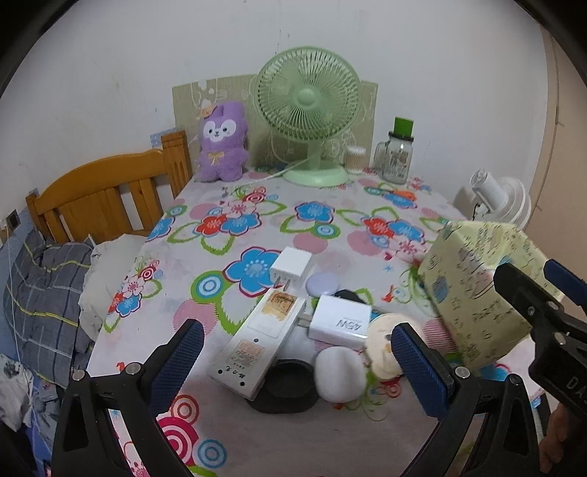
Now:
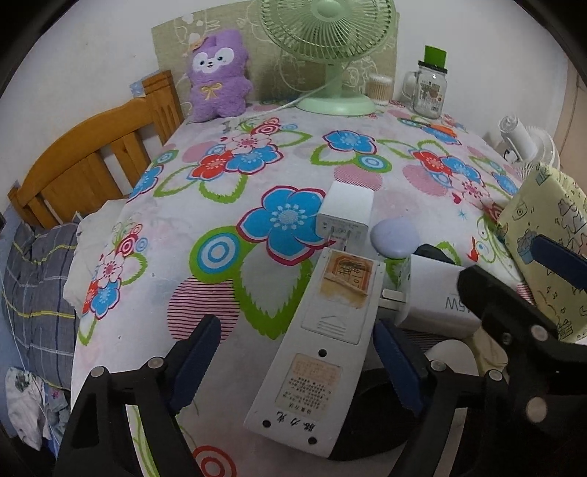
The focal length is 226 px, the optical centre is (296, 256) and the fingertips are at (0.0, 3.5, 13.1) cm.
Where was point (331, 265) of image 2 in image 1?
[271, 297]
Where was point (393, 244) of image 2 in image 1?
[318, 289]
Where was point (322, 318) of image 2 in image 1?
[260, 323]
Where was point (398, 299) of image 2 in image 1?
[308, 319]
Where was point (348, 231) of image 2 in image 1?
[288, 279]
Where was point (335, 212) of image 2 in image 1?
[280, 267]
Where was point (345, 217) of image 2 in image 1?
[286, 270]
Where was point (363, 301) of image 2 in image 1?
[285, 317]
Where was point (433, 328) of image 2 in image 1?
[332, 340]
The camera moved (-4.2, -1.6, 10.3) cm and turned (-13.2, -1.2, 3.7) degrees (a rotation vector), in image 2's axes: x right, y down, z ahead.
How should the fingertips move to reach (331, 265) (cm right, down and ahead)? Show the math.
Same point in image 1: (271, 297)
Lens distortion: small
Corrected for the turn = (271, 297) rotated by (13.2, 1.2, -3.7) degrees = (277, 246)
Parallax in x = 277 − 331 = -54 px
Pixels from centre = 277 − 296 = -19 px
Depth = (focal length × move right − pixels from centre × move ahead) ÷ parallax = (226 × (-4.2) − (-19) × 10.3) ÷ (-54) = (-949.2 − (-195.7)) ÷ (-54) = -753.5 ÷ (-54) = 14.0 cm
Right of the camera = (x − centre x) × depth ÷ focal length = (331 − 296) × 14.0 ÷ 226 = 2.2 cm
Down from the camera = (y − centre y) × depth ÷ focal length = (265 − 256) × 14.0 ÷ 226 = 0.6 cm
From the fingertips = (right, down, depth) − fingertips = (2.2, 0.6, 14.0) − (0.0, 3.5, 13.1) = (2.2, -2.9, 0.9) cm
Between the fingers? no
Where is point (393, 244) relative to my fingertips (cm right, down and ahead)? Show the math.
Same point in image 1: (318, 289)
Lens distortion: too large to triangulate
Estimated depth ≈ 16.3 cm
Right of the camera ≈ 7.5 cm
Down from the camera ≈ -0.9 cm
From the fingertips = (right, down, depth) − fingertips = (7.5, -0.9, 16.3) − (0.0, 3.5, 13.1) = (7.5, -4.4, 3.2) cm
Between the fingers? no
